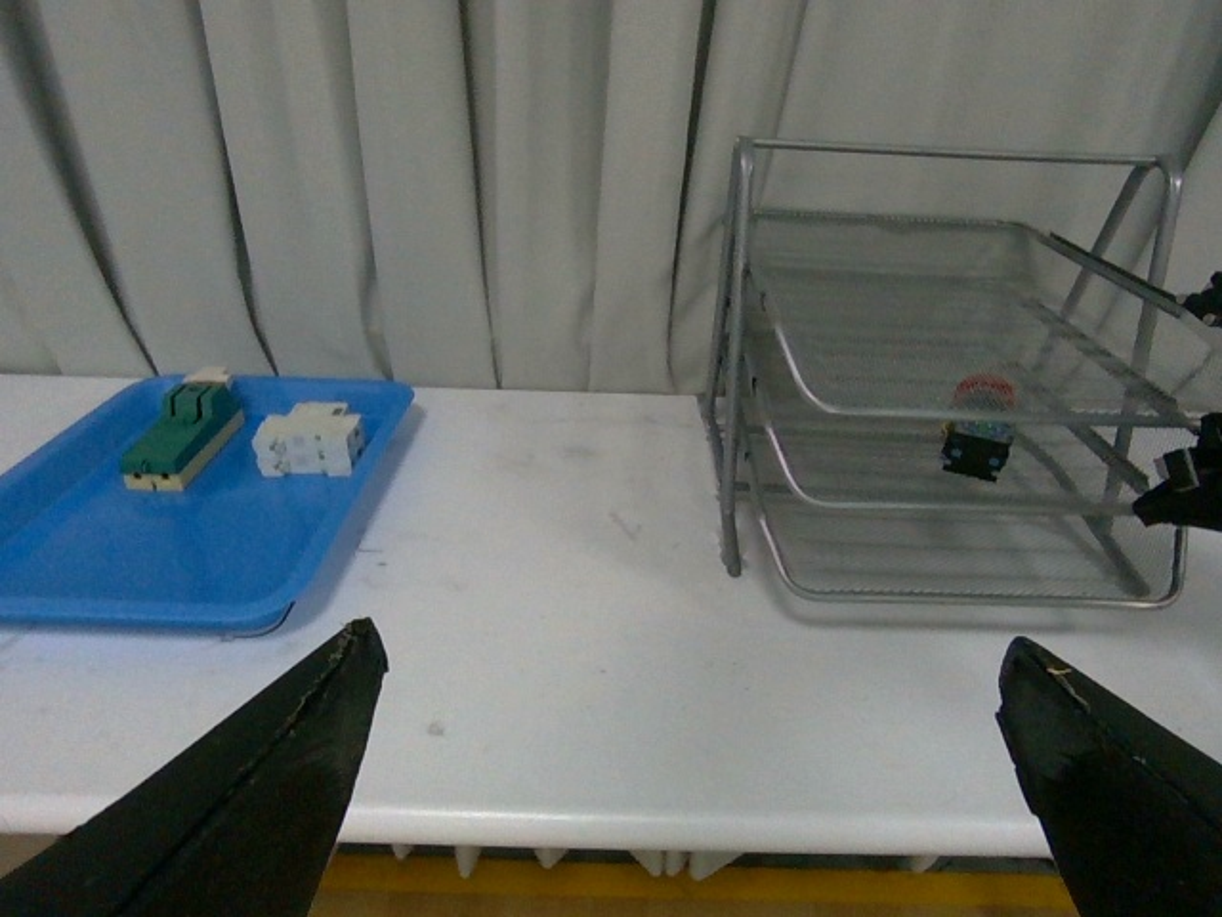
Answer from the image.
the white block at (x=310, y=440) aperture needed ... 86mm.
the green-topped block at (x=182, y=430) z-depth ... 619mm.
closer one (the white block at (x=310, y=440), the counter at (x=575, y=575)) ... The counter.
